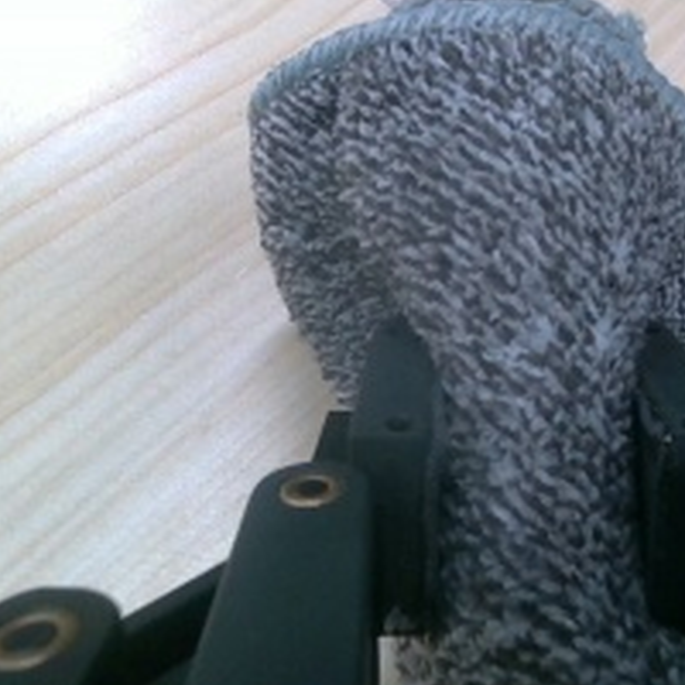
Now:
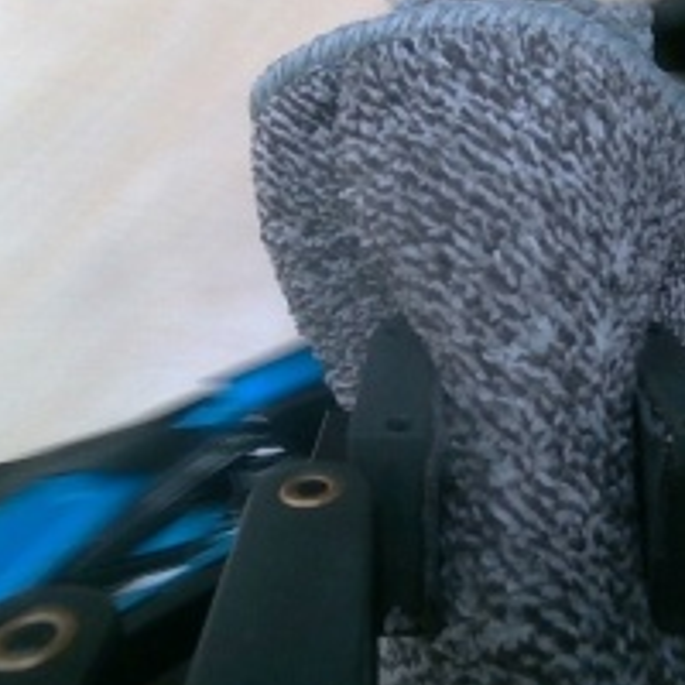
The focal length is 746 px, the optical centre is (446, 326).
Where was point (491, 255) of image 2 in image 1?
moved
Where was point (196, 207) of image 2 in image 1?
hidden
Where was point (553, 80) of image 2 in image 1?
moved
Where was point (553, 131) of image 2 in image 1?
moved
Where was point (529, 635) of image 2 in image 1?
moved
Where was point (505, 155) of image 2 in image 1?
moved
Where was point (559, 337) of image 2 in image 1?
moved
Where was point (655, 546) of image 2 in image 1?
on the gripper
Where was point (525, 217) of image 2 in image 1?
moved
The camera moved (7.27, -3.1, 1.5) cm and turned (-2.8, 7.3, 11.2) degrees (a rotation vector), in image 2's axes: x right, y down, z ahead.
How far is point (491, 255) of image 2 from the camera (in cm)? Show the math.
Match in image 1: it moved, so can't triangulate
Depth ≈ 8.0 cm
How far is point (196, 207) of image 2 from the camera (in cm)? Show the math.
Match in image 1: hidden, so can't triangulate
Depth ≈ 18.9 cm
